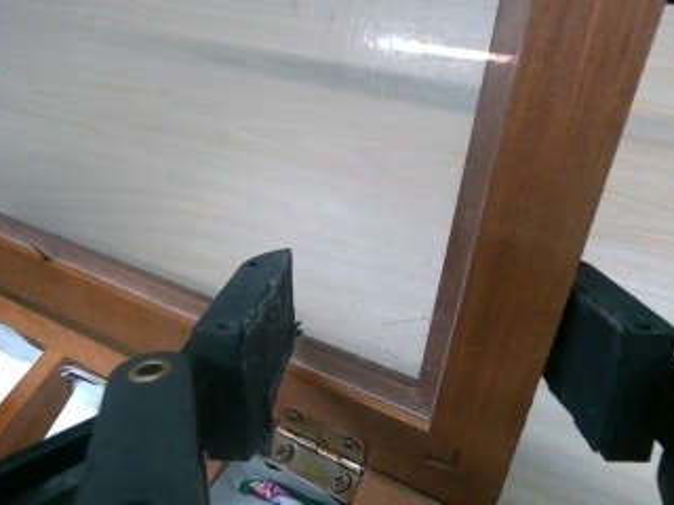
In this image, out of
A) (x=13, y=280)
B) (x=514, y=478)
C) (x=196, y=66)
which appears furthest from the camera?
(x=196, y=66)

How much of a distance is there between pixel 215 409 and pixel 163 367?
12mm

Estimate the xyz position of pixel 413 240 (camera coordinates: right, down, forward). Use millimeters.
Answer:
(35, -5, 204)

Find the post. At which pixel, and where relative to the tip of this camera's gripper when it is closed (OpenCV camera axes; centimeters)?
[548,230], offset (1.4, -1.0, -4.5)

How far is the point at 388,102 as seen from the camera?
0.260 m

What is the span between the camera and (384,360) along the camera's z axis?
176 mm

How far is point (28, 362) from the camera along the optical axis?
16.2 cm

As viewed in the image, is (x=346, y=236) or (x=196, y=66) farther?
(x=196, y=66)

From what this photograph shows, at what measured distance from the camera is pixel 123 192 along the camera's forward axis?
0.258 m

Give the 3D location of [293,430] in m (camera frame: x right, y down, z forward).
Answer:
(-0.011, 0.045, 0.117)

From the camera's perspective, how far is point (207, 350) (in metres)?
0.073

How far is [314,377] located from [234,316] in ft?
0.103

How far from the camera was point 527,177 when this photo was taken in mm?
65

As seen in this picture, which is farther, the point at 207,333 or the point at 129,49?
the point at 129,49

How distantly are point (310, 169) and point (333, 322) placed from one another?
0.296 feet

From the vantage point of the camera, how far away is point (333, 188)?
0.230 meters

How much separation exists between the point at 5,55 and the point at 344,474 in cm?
42.2

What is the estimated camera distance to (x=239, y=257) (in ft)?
0.713
